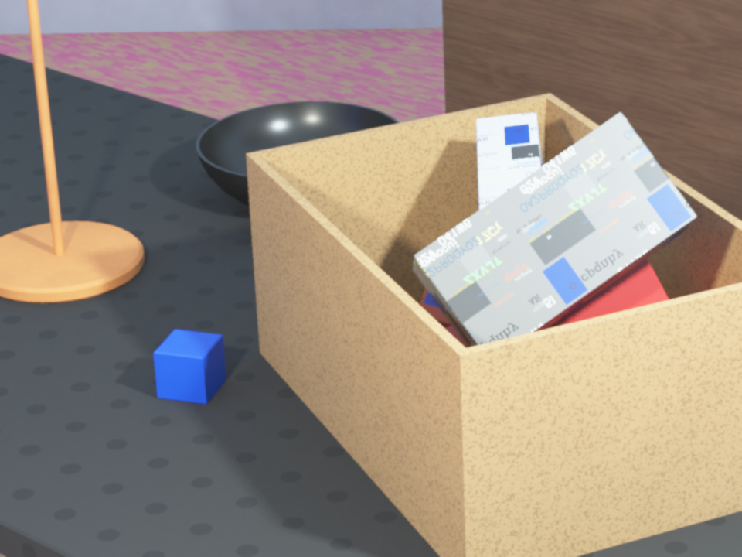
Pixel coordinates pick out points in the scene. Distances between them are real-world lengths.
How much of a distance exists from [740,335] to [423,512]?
0.796ft

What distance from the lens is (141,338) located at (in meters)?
1.87

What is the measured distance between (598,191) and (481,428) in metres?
0.20

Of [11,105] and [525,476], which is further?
[11,105]

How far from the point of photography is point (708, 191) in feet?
8.65

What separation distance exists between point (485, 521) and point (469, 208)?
0.41 m

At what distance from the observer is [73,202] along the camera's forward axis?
2125 mm

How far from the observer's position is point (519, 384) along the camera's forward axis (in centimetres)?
147.0

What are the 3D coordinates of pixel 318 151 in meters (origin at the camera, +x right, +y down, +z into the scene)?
(-0.041, -0.098, 1.777)

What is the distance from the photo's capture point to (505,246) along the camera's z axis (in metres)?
1.55

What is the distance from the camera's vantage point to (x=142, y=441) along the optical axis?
1.71 meters

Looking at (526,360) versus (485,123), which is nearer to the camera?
(526,360)

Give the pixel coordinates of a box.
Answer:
[554,237]

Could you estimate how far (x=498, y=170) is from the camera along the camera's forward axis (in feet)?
5.60

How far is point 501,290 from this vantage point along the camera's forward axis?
5.088 feet

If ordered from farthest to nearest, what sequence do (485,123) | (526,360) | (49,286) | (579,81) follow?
(579,81) → (49,286) → (485,123) → (526,360)

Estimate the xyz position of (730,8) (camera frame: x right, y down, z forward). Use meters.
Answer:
(0.392, -0.294, 2.527)

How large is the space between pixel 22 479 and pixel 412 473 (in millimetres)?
297
